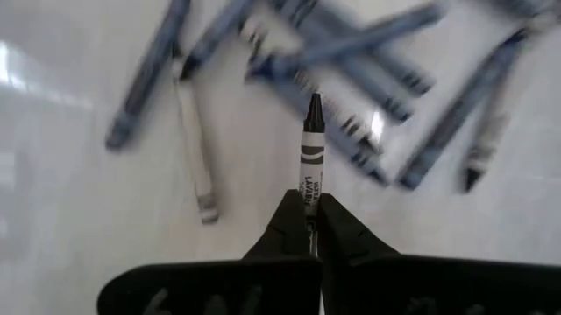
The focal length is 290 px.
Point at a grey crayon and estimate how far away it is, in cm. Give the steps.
Pixel: (489, 74)
Edges: (402, 185), (525, 29)
Size in the image = sqrt((525 - 402)^2 + (185 - 29)^2) = 199 px
Physical size: about 9.7 cm
Depth = focal length * physical size / size in the image = 290 * 9.7 / 199 = 14.1 cm
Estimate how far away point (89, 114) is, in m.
0.138
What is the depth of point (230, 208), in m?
0.138
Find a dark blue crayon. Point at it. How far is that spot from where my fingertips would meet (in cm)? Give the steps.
Where the fingertips would meet: at (311, 206), depth: about 10.9 cm
Dark blue crayon: at (272, 66), depth: about 12.9 cm
Ahead = object depth - fingertip depth = 12.9 - 10.9 = 2.0 cm
Right of the fingertips: about -1.6 cm
Down from the fingertips: about -6.0 cm
Distance = sqrt(ahead^2 + right^2 + down^2) = sqrt(2.0^2 + (-1.6)^2 + (-6.0)^2) = 6.5 cm
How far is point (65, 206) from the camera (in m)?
0.141
